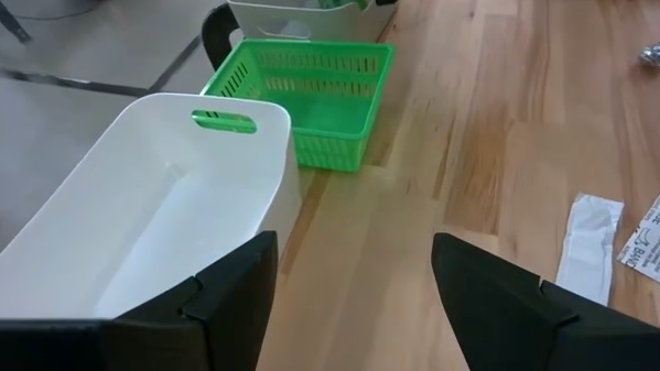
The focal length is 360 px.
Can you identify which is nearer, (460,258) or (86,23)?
(460,258)

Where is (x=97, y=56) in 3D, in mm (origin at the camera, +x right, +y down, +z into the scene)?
(-1532, -848, 2321)

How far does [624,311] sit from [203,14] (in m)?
2.770

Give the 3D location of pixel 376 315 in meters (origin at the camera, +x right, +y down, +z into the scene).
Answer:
(0.030, 0.085, 0.233)

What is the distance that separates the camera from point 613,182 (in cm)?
26.5

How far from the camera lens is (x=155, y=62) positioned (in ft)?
7.116

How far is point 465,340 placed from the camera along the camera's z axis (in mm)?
87

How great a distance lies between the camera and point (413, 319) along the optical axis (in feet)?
0.747

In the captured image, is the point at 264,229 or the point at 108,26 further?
the point at 108,26

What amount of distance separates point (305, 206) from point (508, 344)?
9.06 inches

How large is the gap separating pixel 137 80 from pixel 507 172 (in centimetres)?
227.2

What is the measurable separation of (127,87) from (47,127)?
0.464 meters

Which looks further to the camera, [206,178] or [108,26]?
[108,26]

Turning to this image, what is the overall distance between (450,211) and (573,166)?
0.105 metres

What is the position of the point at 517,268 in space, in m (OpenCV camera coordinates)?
(0.042, 0.019, 0.080)

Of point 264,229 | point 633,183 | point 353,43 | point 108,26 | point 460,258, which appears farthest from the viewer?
point 108,26

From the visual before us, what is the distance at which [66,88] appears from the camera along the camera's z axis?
2.137 metres

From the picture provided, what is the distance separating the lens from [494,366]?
7.5 centimetres

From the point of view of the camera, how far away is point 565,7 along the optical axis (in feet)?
1.323

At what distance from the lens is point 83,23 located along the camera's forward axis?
265.3 cm

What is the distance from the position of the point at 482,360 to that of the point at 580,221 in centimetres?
21.9

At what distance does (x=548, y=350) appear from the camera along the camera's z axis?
0.197 feet

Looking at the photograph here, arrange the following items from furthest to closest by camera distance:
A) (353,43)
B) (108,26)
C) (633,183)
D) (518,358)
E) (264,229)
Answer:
1. (108,26)
2. (353,43)
3. (633,183)
4. (264,229)
5. (518,358)
